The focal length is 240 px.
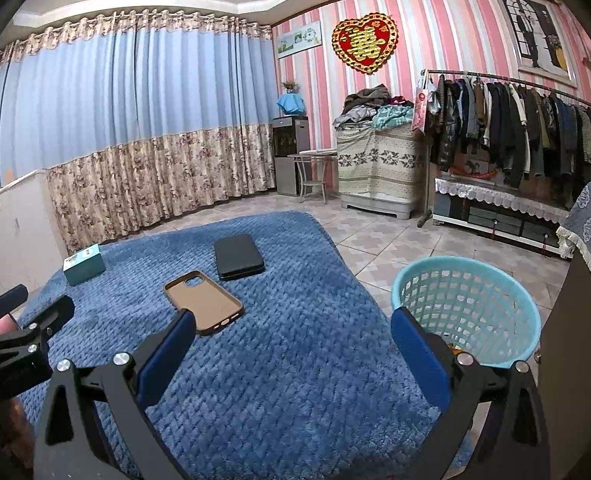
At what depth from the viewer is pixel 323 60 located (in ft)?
7.488

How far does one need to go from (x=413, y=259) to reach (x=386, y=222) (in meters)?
0.641

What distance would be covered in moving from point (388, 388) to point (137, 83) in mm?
2839

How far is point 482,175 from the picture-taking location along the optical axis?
1.602 metres

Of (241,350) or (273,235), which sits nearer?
(241,350)

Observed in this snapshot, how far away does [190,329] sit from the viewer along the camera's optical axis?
3.73 inches

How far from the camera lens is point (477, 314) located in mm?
339

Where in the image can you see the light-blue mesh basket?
(466, 314)

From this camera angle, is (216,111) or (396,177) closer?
(396,177)

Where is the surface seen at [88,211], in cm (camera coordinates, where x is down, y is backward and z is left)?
(-27.5, -166.4, 200.5)

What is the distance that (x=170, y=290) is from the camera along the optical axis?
34.8 centimetres

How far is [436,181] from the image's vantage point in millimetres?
1689

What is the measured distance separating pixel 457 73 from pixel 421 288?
205.4cm

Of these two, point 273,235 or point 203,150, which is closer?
point 273,235

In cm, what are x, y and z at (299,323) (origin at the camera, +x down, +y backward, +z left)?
(9.9, -27.1, -0.5)

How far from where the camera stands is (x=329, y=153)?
2.300 meters

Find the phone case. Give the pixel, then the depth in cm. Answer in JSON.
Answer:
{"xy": [203, 302], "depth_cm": 31.9}

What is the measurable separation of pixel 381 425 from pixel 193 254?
444 millimetres

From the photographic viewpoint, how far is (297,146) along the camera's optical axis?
275.1cm
